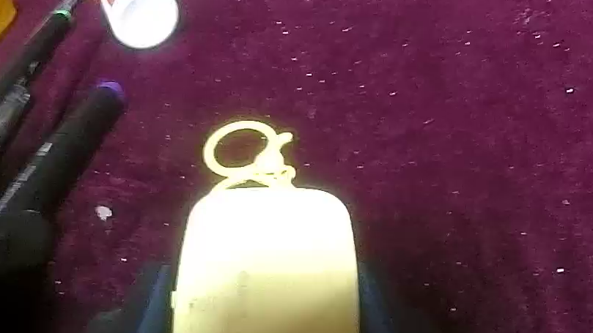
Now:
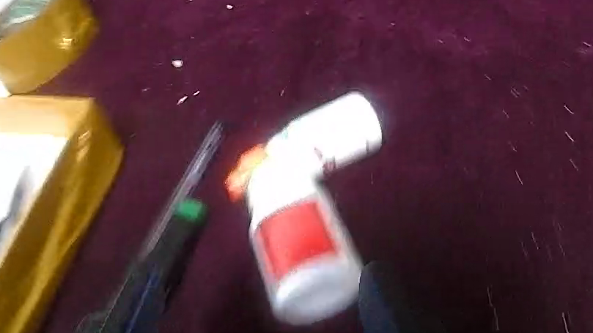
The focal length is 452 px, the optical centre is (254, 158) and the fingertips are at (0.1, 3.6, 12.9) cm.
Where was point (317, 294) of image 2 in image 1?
[141, 1]
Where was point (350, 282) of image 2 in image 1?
[165, 4]
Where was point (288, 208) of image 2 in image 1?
out of view
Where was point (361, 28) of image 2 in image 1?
out of view
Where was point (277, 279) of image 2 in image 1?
[112, 6]
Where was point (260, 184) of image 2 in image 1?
out of view
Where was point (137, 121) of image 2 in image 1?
out of view
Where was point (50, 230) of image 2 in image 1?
out of view
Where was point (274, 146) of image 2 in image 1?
out of view
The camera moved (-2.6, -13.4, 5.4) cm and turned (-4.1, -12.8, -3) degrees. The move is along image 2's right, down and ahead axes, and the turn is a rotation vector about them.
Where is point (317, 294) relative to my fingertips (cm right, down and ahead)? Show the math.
Same point in image 1: (141, 1)
Lens distortion: large, but it has little effect on this depth
Corrected for the turn = (141, 1) rotated by (4.1, 12.8, 3) degrees = (252, -34)
Disparity in y = -34 - 294 = -328 px
Pixels from centre = -34 - 158 = -192 px
Depth = (focal length * move down - pixels from centre * move ahead) / disparity = (452 * (-13.4) - (-192) * 5.4) / (-328) = (-6056.8 - (-1036.8)) / (-328) = -5020 / (-328) = 15.3 cm
Right of the camera: about 2.2 cm
Down from the camera: about 4.8 cm
From the fingertips = (right, down, depth) - fingertips = (2.2, 4.8, 15.3) - (0.1, 3.6, 12.9) = (2.1, 1.2, 2.4) cm
Between the fingers? no
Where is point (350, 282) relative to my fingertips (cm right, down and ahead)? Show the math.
Same point in image 1: (165, 4)
Lens distortion: small
Corrected for the turn = (165, 4) rotated by (4.1, 12.8, 3) degrees = (275, -32)
Disparity in y = -32 - 282 = -314 px
Pixels from centre = -32 - 158 = -190 px
Depth = (focal length * move down - pixels from centre * move ahead) / disparity = (452 * (-13.4) - (-190) * 5.4) / (-314) = (-6056.8 - (-1026)) / (-314) = -5030.8 / (-314) = 16.0 cm
Right of the camera: about 3.5 cm
Down from the camera: about 4.6 cm
From the fingertips = (right, down, depth) - fingertips = (3.5, 4.6, 16.0) - (0.1, 3.6, 12.9) = (3.4, 1.0, 3.1) cm
Between the fingers? no
